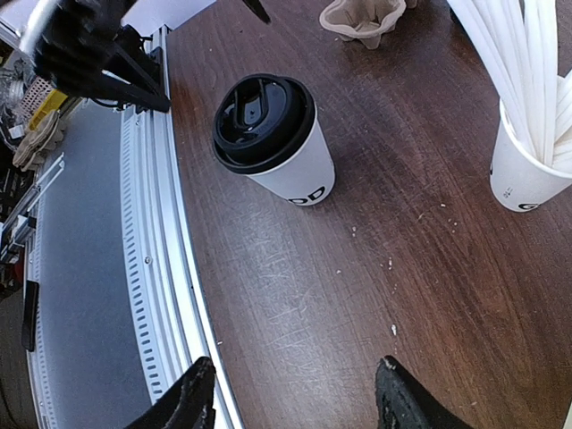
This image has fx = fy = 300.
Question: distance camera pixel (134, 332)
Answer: ~13.9 inches

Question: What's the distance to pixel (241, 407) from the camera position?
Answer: ~10.7 inches

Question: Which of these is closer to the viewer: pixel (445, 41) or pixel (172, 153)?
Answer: pixel (445, 41)

